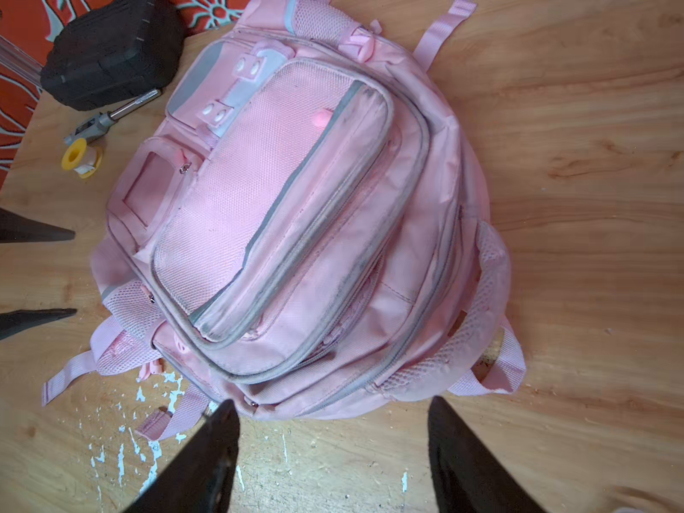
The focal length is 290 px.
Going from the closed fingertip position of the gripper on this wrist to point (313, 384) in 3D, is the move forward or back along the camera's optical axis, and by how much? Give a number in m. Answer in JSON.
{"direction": "forward", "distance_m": 0.093}

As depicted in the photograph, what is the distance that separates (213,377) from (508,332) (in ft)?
0.748

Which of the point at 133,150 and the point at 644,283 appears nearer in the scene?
the point at 644,283

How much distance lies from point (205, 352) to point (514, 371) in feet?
0.739

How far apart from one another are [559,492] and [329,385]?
0.548 feet

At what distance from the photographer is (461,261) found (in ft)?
0.647

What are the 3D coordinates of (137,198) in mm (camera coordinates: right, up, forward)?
(-247, 66, 335)

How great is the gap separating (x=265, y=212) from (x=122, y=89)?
1.484ft

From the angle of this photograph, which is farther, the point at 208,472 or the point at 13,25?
the point at 13,25

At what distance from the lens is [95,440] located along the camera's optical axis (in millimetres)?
326

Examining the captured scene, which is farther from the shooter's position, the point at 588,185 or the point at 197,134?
the point at 197,134

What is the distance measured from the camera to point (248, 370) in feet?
0.633

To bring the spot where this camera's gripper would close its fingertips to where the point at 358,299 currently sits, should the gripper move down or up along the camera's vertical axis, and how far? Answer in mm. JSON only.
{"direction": "up", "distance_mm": 22}

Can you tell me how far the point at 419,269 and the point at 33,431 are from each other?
20.36 inches

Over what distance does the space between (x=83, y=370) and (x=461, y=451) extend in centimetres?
46.8

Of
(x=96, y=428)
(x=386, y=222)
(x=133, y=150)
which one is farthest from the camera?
(x=133, y=150)

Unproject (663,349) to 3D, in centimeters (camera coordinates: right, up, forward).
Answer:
(21.4, -5.8, 20.2)

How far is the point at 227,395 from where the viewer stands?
0.705 feet

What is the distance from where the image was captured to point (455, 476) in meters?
0.078

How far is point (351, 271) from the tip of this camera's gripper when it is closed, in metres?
0.092

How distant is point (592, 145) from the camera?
0.805 feet

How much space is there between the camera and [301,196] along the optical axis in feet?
0.642

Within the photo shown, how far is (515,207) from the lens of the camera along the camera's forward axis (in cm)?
25.2

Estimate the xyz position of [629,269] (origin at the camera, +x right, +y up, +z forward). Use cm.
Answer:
(20.9, -0.9, 21.7)

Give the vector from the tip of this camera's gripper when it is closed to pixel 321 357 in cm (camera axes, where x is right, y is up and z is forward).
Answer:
(-0.9, -1.3, 9.1)

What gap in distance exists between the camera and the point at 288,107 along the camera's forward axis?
241mm

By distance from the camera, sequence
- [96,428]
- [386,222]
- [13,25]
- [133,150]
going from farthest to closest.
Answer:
[13,25]
[133,150]
[96,428]
[386,222]
